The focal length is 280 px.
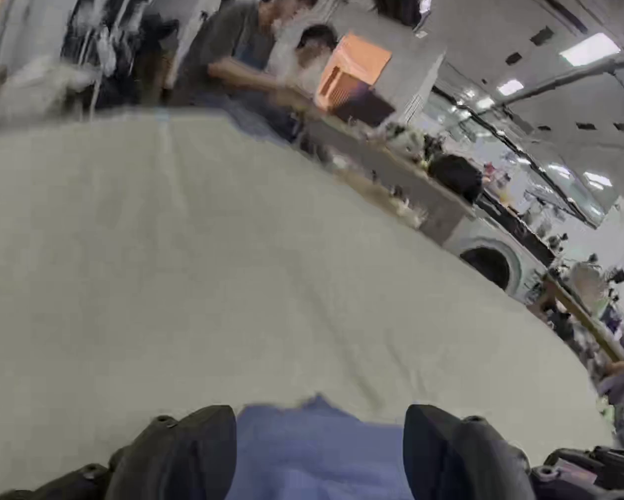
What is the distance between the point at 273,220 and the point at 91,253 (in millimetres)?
334

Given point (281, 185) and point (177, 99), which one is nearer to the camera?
point (281, 185)

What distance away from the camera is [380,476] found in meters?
0.204

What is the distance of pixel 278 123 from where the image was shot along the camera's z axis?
3.937 feet

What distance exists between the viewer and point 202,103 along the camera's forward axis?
1140 millimetres

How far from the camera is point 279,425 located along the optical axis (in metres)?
0.219

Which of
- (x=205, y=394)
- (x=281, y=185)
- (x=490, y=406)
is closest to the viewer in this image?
(x=205, y=394)

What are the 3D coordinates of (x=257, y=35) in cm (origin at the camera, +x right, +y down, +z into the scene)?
(-26.9, -107.6, 115.0)

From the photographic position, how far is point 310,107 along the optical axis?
3.828 ft

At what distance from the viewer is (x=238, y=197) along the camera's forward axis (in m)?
0.561

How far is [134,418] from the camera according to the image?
0.169 meters

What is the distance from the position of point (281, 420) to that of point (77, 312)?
0.229 metres

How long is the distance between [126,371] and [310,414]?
0.574 feet

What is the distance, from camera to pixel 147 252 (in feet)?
1.070

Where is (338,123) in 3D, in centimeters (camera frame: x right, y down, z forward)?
(11.2, -55.5, 116.4)

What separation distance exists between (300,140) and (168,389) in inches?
49.01

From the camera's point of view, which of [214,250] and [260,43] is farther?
[260,43]

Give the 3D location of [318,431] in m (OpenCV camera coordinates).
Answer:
(0.006, 0.168, 0.228)

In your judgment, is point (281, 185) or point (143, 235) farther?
point (281, 185)

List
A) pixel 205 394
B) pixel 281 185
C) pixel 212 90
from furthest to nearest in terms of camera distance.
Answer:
pixel 212 90 > pixel 281 185 > pixel 205 394

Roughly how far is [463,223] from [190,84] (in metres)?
1.449

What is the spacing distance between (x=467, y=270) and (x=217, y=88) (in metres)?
1.288

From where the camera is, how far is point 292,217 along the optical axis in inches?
23.47
